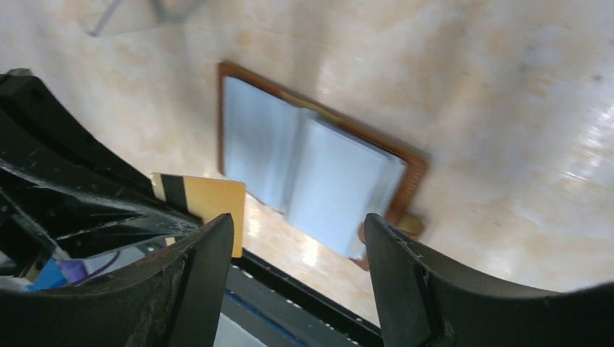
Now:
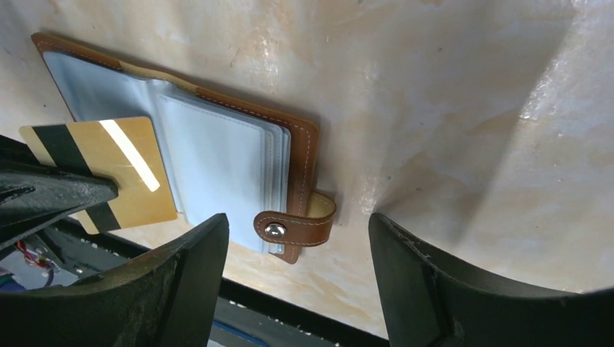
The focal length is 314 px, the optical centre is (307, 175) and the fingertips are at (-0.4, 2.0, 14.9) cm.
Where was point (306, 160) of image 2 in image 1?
[410, 187]
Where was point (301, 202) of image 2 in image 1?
[394, 219]
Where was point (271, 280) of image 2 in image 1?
[337, 285]
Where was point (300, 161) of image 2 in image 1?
[404, 187]
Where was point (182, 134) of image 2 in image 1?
[318, 151]
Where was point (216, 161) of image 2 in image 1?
[338, 176]
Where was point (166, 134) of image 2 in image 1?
[303, 148]
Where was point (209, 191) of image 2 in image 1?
[322, 200]
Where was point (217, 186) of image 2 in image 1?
[329, 195]
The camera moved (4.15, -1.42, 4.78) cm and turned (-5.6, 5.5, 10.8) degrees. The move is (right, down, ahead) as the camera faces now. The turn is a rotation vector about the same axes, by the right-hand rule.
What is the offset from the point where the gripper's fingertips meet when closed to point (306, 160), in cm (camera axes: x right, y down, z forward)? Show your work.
Match in image 1: (410, 187)
Lens distortion: small
Without the rotation = (410, 187) rotated by (5.6, -5.5, -10.8) degrees = (376, 140)
Parallax in x = 376 − 306 = 70 px
Pixels from centre = 376 − 307 = 69 px
Depth = (focal length × move right − pixels from centre × move ahead) / parallax = (314 × 4.15 − 69 × 4.78) / 70 = (1303.1 − 329.82) / 70 = 973.28 / 70 = 13.9 cm
Right of the camera = (x − centre x) × depth / focal length = (306 − 307) × 13.9 / 314 = 0.0 cm
Down from the camera = (y − centre y) × depth / focal length = (160 − 175) × 13.9 / 314 = -0.7 cm
From the fingertips = (right, down, depth) − fingertips = (0.0, -0.7, 13.9) − (-0.4, 2.0, 14.9) = (0.4, -2.7, -1.0) cm
If I closed now, would that point be between the fingertips? no
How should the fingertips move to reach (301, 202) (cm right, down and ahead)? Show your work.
Match in image 1: (394, 219)
Lens distortion: small
Without the rotation = (394, 219) rotated by (5.6, -5.5, -10.8) degrees = (366, 174)
Parallax in x = 366 − 301 = 65 px
Pixels from centre = 366 − 307 = 59 px
Depth = (focal length × move right − pixels from centre × move ahead) / parallax = (314 × 4.15 − 59 × 4.78) / 65 = (1303.1 − 282.02) / 65 = 1021.08 / 65 = 15.7 cm
Right of the camera = (x − centre x) × depth / focal length = (301 − 307) × 15.7 / 314 = -0.3 cm
Down from the camera = (y − centre y) × depth / focal length = (202 − 175) × 15.7 / 314 = 1.3 cm
From the fingertips = (right, down, depth) − fingertips = (-0.3, 1.3, 15.7) − (-0.4, 2.0, 14.9) = (0.1, -0.7, 0.8) cm
If I closed now, would that point be between the fingertips? maybe
